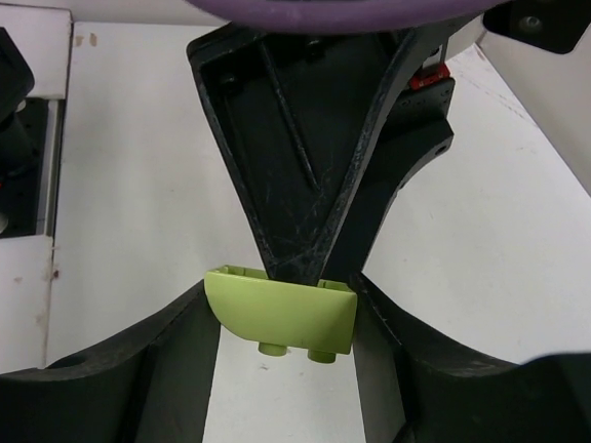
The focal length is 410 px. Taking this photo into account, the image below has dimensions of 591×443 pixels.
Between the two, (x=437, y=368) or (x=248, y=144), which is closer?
(x=437, y=368)

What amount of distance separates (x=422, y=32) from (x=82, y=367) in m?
0.122

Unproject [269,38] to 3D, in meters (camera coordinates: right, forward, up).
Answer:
(-0.008, 0.127, 0.057)

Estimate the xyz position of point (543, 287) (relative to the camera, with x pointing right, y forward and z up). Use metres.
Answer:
(0.294, 0.470, -0.078)

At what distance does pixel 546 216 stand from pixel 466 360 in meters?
0.562

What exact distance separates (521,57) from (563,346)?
51.7cm

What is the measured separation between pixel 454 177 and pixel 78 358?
0.544m

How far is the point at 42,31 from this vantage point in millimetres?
573

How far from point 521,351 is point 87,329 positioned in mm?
430

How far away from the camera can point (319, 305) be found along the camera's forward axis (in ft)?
0.406

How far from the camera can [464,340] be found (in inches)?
16.29

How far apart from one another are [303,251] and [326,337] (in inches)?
1.10

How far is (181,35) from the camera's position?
2.051 feet

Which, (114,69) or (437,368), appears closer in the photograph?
(437,368)

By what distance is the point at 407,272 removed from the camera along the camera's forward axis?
17.73 inches

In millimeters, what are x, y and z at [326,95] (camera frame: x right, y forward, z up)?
(10, 131, 40)

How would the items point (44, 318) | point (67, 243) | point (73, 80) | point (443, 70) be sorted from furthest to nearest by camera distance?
point (73, 80), point (67, 243), point (44, 318), point (443, 70)

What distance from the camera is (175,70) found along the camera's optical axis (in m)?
0.578

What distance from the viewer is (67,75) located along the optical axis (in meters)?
0.535

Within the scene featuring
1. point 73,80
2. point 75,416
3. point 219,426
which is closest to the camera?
point 75,416

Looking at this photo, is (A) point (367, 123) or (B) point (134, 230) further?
(B) point (134, 230)

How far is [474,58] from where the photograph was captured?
0.743m

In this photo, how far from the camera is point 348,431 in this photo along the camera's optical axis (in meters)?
0.346
